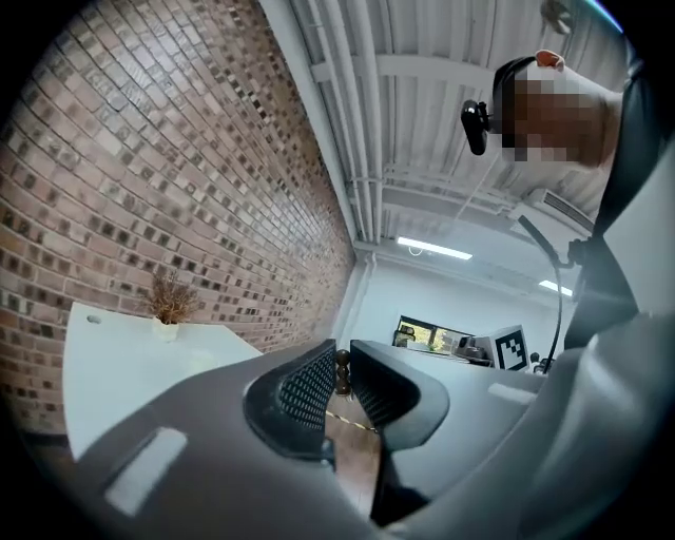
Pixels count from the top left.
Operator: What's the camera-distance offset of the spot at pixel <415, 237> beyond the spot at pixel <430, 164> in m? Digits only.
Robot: 1.59
